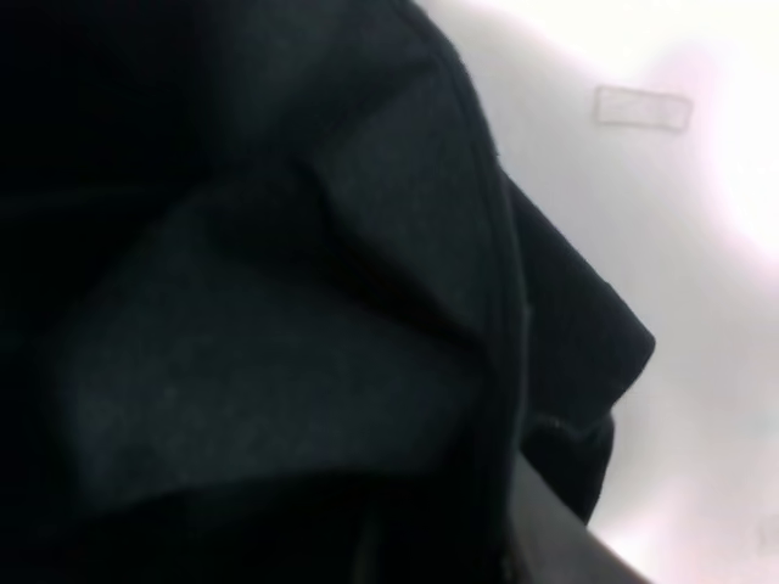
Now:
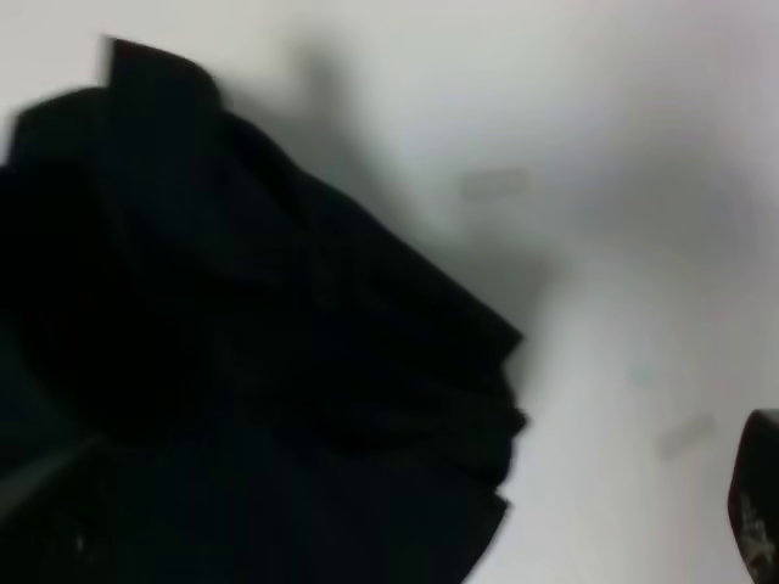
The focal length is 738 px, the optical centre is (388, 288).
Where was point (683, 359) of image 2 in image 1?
out of view
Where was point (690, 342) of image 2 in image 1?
out of view
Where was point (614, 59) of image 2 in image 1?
out of view
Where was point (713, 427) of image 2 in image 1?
out of view
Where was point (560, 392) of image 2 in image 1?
[653, 431]
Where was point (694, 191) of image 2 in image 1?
out of view
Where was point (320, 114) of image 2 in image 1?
out of view
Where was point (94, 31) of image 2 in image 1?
out of view
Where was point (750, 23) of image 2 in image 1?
out of view
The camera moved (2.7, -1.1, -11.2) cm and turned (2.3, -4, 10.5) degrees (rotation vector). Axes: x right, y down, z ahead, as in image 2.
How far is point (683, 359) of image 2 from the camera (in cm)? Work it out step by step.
Match in image 1: out of view, so can't triangulate
Estimated depth ≈ 34.0 cm
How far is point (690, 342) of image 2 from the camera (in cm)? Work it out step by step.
Match in image 1: out of view, so can't triangulate
Estimated depth ≈ 34.0 cm
